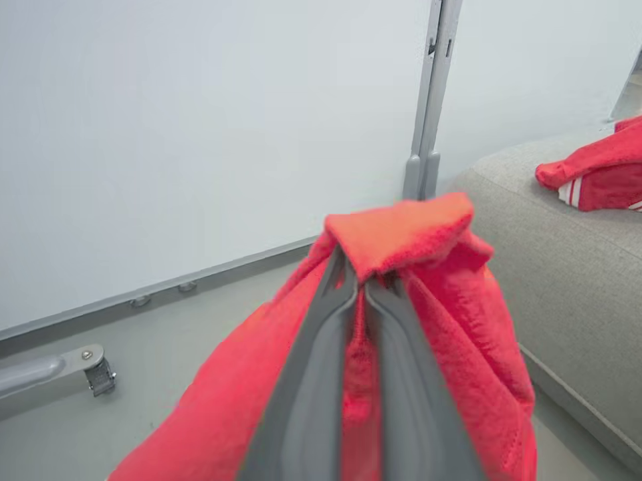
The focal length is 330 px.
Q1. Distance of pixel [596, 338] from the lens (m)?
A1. 0.382 metres

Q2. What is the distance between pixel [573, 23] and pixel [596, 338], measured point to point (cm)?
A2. 91.8 centimetres

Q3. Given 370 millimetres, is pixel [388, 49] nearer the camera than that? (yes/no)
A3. no

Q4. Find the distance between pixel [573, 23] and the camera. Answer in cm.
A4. 80.4 centimetres

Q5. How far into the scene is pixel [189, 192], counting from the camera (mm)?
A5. 603 millimetres

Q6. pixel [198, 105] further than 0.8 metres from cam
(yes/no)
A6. no

